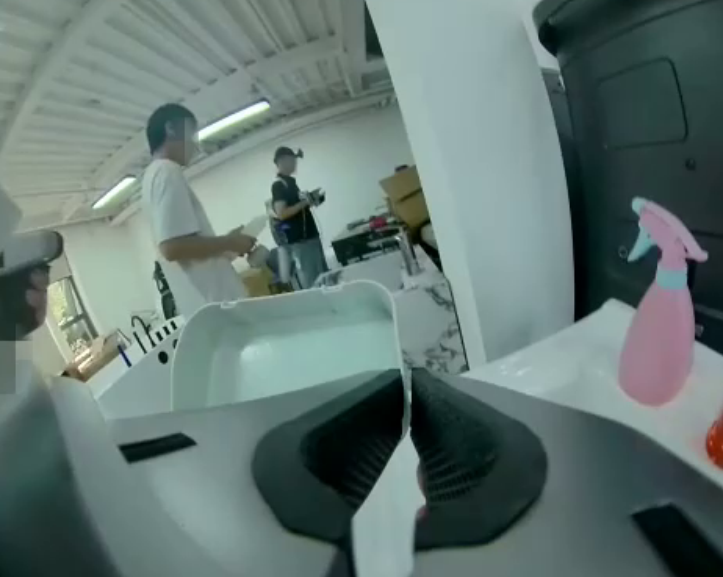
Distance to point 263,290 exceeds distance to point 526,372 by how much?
Depth difference is 3.12 m.
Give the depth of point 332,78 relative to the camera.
Approximately 2.45 m.
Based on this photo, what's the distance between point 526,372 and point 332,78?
Around 3.67 m.
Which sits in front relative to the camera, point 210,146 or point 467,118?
Point 467,118 sits closer.
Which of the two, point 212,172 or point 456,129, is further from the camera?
It would be point 212,172.
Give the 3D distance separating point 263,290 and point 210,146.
Approximately 2.58 m.
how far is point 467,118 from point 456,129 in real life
Around 0.03 m.
